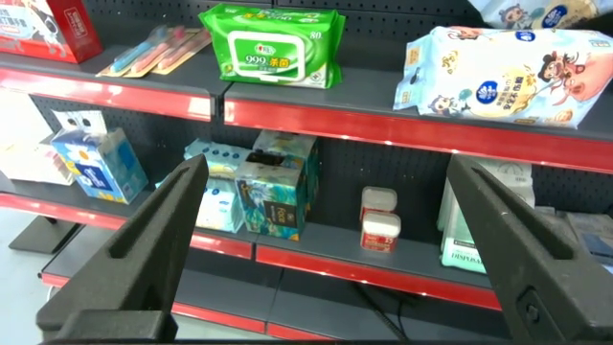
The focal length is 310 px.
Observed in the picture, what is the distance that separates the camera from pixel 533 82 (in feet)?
1.25

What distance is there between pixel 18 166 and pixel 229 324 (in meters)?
0.74

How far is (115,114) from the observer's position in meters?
0.91

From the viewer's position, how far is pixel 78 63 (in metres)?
0.55

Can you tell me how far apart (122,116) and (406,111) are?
0.83 metres

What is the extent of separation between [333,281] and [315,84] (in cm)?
72.4

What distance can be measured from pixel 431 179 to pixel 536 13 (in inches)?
18.05

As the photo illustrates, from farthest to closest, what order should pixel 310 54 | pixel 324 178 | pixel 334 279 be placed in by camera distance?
pixel 334 279 > pixel 324 178 > pixel 310 54

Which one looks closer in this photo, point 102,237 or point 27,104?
point 27,104

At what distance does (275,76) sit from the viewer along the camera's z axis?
481mm

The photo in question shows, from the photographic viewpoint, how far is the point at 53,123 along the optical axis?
0.97 m

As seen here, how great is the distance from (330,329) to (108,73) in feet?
2.76

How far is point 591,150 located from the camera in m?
0.41

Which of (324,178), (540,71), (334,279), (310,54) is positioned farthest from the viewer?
(334,279)

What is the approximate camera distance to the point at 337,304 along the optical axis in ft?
3.19

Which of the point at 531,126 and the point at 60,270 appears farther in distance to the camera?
the point at 60,270

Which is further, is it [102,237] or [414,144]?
[102,237]

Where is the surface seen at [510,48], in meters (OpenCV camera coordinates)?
(0.236, -0.153, 0.367)

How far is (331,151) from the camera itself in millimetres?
847

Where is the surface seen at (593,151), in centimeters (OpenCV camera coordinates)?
(36.8, -3.4, 40.6)

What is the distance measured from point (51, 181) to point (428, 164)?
1.02m

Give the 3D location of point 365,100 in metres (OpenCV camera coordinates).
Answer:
(0.083, -0.115, 0.463)

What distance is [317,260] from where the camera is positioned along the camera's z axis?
70.2 centimetres
